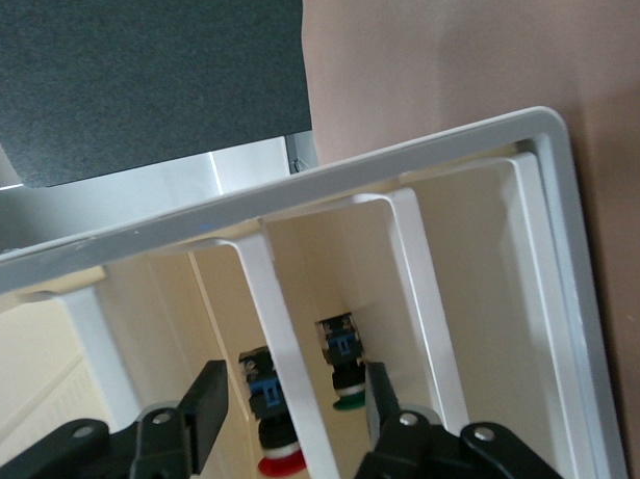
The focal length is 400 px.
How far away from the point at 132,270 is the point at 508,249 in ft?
0.644

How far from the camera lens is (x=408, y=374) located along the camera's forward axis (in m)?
0.240

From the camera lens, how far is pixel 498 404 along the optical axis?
27.3 cm

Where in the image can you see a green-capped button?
(342, 379)

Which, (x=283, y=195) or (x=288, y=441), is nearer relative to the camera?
(x=283, y=195)

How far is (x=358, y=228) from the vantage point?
251 mm

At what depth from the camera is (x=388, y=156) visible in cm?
16.5

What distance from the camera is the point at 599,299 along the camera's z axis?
0.202m

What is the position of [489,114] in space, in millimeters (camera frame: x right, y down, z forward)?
(103, -76, 244)

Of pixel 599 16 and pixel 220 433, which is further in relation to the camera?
pixel 220 433

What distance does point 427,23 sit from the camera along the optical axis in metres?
0.280

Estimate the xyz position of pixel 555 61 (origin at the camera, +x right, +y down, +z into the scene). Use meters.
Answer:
(0.112, -0.085, 0.192)

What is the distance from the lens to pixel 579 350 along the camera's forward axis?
0.657 feet

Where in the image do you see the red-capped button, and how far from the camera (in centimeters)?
(276,463), 23.7 centimeters

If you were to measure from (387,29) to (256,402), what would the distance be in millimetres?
303

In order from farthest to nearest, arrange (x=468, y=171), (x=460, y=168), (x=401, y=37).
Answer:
(x=401, y=37)
(x=468, y=171)
(x=460, y=168)

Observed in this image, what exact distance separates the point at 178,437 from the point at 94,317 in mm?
69

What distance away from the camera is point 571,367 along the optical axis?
205 mm

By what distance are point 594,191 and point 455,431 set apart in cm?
13.2
